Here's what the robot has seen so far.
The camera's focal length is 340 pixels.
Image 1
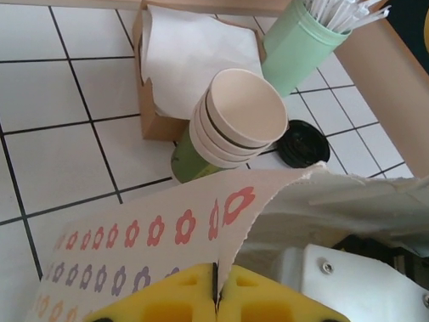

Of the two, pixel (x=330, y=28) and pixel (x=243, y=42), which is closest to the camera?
pixel (x=330, y=28)
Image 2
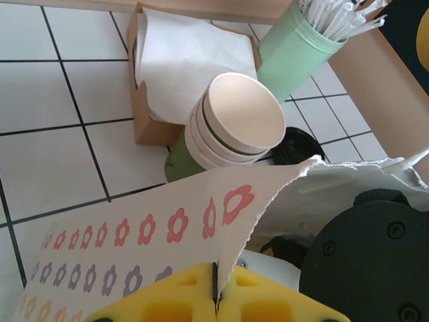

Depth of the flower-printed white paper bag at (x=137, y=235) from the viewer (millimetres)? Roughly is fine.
148
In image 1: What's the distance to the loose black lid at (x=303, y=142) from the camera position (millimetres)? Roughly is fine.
557
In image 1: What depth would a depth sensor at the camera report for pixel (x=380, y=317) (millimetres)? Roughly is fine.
147
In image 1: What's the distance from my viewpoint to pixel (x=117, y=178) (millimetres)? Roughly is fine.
402
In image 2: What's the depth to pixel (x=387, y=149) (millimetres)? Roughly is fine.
768
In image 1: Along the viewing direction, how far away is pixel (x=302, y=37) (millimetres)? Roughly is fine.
501
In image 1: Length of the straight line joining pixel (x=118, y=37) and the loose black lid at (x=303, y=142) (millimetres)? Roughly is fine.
337
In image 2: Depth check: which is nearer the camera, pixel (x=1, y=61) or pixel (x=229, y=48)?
pixel (x=1, y=61)
